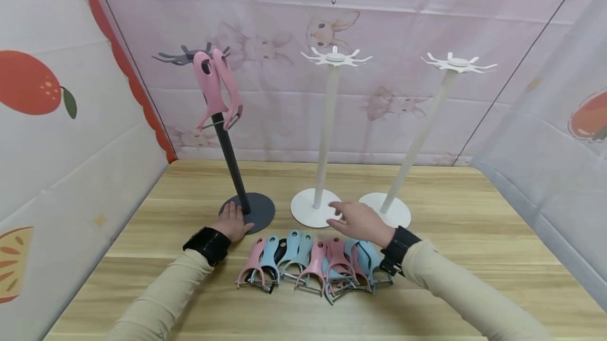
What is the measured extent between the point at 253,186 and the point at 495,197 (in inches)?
27.06

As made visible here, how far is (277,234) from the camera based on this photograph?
1.728 ft

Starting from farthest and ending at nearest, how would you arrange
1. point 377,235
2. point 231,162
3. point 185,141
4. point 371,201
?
point 185,141
point 371,201
point 231,162
point 377,235

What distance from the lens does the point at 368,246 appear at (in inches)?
19.94

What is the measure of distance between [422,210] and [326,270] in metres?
0.322

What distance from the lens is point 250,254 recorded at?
47.6cm

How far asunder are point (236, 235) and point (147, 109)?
1.463ft

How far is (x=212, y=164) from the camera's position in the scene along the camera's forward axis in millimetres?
711

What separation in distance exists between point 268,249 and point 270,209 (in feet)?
0.408

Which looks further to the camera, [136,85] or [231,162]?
[136,85]

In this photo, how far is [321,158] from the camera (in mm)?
472

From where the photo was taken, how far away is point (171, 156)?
71.0 cm

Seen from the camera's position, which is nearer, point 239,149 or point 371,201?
point 371,201

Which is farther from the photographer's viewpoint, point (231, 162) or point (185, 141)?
point (185, 141)

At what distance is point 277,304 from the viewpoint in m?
0.426

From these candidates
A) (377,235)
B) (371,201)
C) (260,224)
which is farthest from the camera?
(371,201)

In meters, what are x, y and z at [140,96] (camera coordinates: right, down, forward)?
(-0.417, -0.207, 0.569)

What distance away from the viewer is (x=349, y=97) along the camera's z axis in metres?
0.612

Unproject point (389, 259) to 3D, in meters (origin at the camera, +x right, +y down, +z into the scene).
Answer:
(0.133, 0.160, 0.372)

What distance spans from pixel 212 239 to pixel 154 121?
1.437 feet

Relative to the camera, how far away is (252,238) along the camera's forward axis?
0.519 metres

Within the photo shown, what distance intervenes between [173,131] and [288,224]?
451 millimetres

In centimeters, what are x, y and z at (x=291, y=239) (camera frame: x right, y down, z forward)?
(-3.7, 17.2, 51.8)
